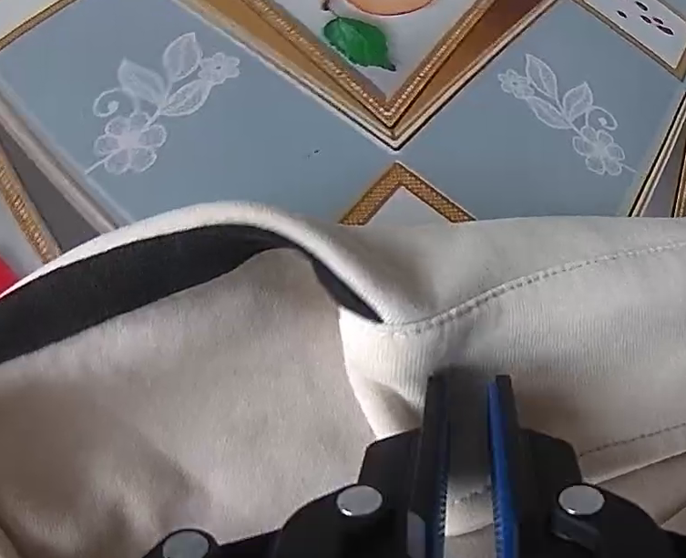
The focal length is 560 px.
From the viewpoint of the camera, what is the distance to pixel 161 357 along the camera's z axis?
0.398 feet

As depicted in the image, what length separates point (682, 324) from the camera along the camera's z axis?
0.12 m

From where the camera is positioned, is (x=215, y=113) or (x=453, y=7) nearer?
(x=215, y=113)

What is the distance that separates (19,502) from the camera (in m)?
0.10

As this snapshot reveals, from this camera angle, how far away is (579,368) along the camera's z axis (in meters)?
0.12

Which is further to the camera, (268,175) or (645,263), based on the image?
(268,175)

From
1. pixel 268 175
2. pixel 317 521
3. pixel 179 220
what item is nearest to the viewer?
pixel 317 521

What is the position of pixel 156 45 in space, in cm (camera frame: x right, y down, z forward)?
(-6.8, -7.8, 17.5)

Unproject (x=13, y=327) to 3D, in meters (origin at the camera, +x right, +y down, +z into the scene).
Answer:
(-0.077, 0.012, 0.113)

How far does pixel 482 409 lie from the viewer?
11.7 cm

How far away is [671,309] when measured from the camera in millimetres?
123

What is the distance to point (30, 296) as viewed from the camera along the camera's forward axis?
0.374 feet

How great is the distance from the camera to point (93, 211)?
0.484 feet

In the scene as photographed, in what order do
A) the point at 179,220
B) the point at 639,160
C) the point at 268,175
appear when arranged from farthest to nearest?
the point at 639,160, the point at 268,175, the point at 179,220

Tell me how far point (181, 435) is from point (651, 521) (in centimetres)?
9.4

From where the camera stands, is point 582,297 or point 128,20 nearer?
point 582,297

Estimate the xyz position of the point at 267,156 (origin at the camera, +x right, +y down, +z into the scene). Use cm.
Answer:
(-2.3, -3.6, 16.3)

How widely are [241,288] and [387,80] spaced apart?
0.10 metres

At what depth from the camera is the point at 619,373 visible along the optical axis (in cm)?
12.2

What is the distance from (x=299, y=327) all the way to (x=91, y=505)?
6.4 centimetres

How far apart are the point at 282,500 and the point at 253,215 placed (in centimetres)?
6.1

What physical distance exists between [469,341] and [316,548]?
0.200 feet

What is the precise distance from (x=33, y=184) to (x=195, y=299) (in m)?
0.07
